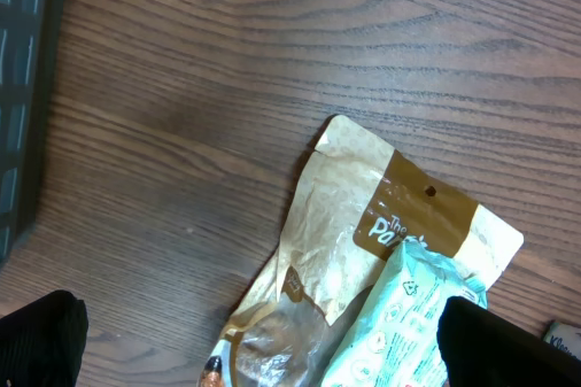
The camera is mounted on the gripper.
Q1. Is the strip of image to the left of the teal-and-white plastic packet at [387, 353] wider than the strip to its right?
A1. Yes.

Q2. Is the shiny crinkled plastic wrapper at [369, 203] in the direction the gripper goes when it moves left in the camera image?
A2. No.

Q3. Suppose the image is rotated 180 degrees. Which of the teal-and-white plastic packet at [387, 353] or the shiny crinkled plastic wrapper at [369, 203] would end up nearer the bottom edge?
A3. The shiny crinkled plastic wrapper.

